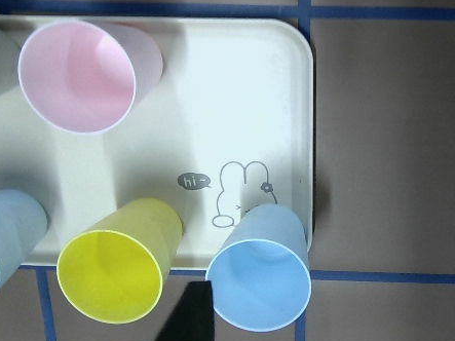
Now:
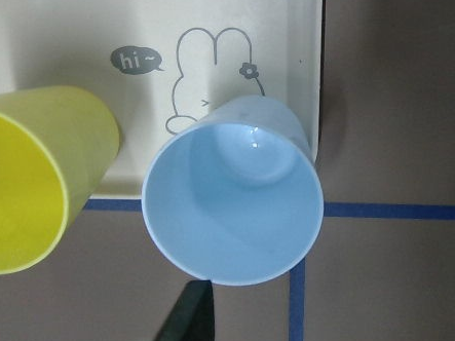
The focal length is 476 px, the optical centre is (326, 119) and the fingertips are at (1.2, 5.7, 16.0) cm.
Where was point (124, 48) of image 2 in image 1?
[186, 174]
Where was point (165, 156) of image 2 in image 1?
[221, 255]
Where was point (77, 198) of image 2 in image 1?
[164, 275]
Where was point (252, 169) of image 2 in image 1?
[269, 251]
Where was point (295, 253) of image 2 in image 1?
[295, 313]
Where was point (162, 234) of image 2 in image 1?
[216, 299]
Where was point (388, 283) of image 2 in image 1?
[363, 326]
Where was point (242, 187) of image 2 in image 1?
[263, 262]
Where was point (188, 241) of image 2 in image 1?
[230, 303]
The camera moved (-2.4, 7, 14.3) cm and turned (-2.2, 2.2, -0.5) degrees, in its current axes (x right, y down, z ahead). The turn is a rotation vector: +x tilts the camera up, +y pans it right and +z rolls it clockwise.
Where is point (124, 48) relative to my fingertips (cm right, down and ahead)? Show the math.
Match in image 1: (186, 174)
Lens distortion: small
With the camera's turn undone = (186, 174) rotated by (2.2, -2.2, 0.5) degrees = (166, 155)
Shift in y = 155 - 48 = 107 px
Pixels from centre = 155 - 119 = 36 px
Depth = (focal length * move down - pixels from centre * move ahead) / shift = (476 * 7 - 36 * 14.3) / 107 = (3332 - 514.8) / 107 = 2817.2 / 107 = 26.3 cm
Right of the camera = (x - centre x) * depth / focal length = (124 - 326) * 26.3 / 476 = -11.2 cm
Down from the camera = (y - centre y) * depth / focal length = (48 - 119) * 26.3 / 476 = -3.9 cm
Offset = (right, down, depth) - fingertips = (-11.2, -3.9, 26.3) - (1.2, 5.7, 16.0) = (-12.4, -9.6, 10.3) cm
If I closed now, would that point be between the fingertips? no
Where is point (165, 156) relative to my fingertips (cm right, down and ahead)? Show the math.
Match in image 1: (221, 255)
Lens distortion: small
With the camera's turn undone = (221, 255) rotated by (2.2, -2.2, 0.5) degrees = (202, 236)
Shift in y = 236 - 156 = 80 px
Pixels from centre = 236 - 119 = 117 px
Depth = (focal length * move down - pixels from centre * move ahead) / shift = (476 * 7 - 117 * 14.3) / 80 = (3332 - 1673.1) / 80 = 1658.9 / 80 = 20.7 cm
Right of the camera = (x - centre x) * depth / focal length = (165 - 326) * 20.7 / 476 = -7.0 cm
Down from the camera = (y - centre y) * depth / focal length = (156 - 119) * 20.7 / 476 = 1.6 cm
Offset = (right, down, depth) - fingertips = (-7.0, 1.6, 20.7) - (1.2, 5.7, 16.0) = (-8.2, -4.1, 4.7) cm
If I closed now, would that point be between the fingertips? no
